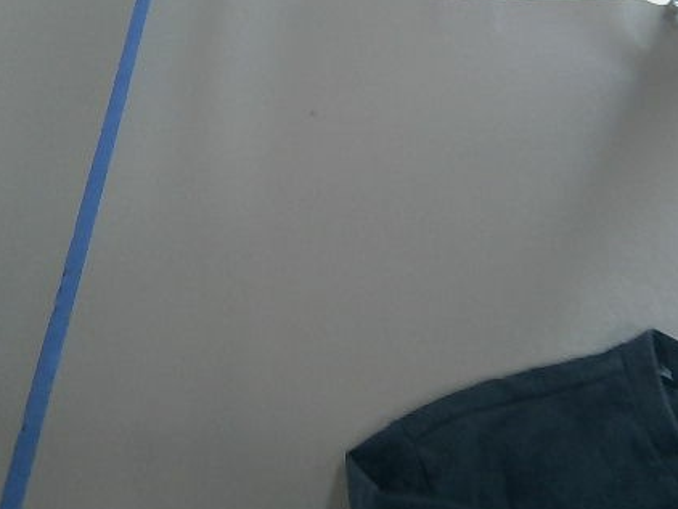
(1) Which has the larger depth value, the point at (672, 196) or the point at (31, 370)?
Solution: The point at (672, 196).
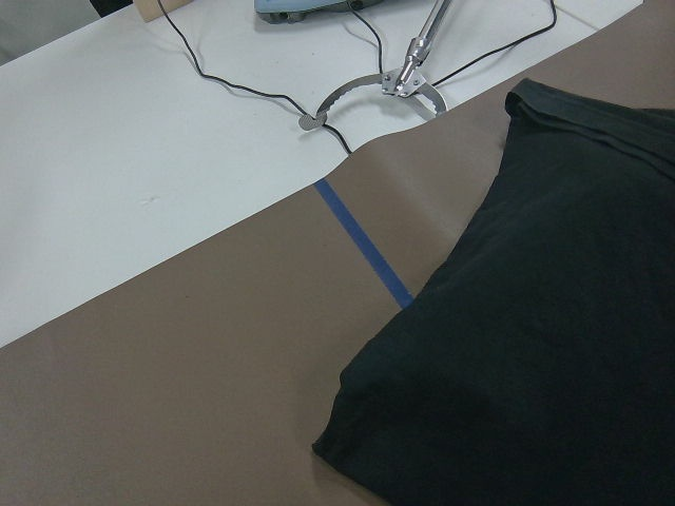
(2) Which has the larger depth value, the point at (635, 365) or the point at (406, 275)?
Solution: The point at (406, 275).
